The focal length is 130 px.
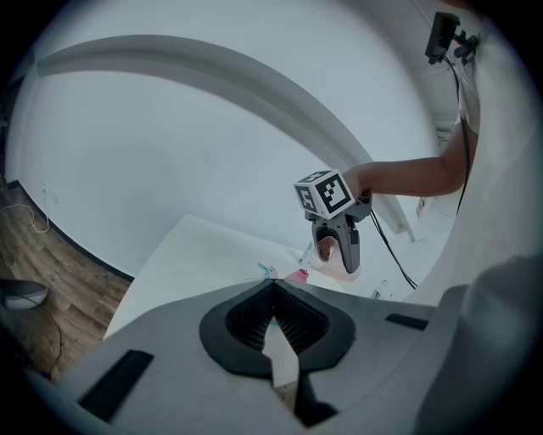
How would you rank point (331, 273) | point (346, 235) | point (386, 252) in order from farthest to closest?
point (386, 252)
point (331, 273)
point (346, 235)

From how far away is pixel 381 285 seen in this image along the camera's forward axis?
4.890 feet

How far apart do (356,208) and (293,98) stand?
2.053ft

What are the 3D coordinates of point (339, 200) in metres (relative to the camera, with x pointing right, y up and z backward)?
(0.113, 0.030, -0.200)

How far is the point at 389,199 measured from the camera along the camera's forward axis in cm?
91.6

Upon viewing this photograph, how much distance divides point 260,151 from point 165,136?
1.561 feet

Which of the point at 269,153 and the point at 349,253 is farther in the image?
the point at 269,153

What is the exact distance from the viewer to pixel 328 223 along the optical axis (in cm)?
24.3

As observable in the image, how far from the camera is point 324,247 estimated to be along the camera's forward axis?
0.282 metres

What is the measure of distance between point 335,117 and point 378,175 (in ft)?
1.539

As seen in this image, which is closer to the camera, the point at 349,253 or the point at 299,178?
the point at 349,253

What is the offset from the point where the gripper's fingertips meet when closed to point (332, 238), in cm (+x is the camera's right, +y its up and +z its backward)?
(12.1, 0.9, -15.0)

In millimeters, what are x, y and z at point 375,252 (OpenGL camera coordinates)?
(1219, -416, -1250)

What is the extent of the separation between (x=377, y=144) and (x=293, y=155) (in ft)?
1.760

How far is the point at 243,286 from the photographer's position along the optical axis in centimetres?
9.2

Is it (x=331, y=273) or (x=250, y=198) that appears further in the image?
(x=250, y=198)

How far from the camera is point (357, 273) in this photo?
0.694ft

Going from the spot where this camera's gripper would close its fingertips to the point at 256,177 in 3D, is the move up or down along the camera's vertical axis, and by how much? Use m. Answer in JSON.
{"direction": "up", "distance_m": 0.260}

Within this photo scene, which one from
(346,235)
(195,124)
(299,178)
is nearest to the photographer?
(346,235)

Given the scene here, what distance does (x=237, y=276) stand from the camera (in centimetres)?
36.9

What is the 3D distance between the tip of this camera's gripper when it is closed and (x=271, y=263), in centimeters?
44.5

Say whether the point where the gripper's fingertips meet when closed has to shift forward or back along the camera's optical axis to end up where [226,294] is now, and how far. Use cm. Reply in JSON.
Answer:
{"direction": "back", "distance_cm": 3.2}

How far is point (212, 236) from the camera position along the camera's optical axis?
1.629ft

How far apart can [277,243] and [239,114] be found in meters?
0.719

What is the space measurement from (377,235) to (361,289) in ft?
3.031

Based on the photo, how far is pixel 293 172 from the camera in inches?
26.60

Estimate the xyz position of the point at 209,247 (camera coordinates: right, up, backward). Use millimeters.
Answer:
(-226, -108, -425)
